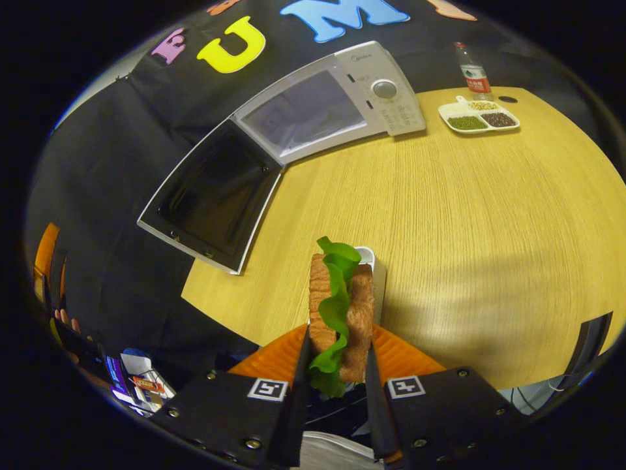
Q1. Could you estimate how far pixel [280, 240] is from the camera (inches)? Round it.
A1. I'd estimate 16 in.

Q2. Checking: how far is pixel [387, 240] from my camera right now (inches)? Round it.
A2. Approximately 11 in.

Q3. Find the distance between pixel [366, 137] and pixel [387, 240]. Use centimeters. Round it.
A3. Estimated: 32 cm.

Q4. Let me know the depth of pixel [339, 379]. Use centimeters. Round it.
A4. Close to 10 cm.

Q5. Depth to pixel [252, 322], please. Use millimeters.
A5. 338 mm or so.

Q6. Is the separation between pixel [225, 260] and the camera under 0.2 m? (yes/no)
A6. no

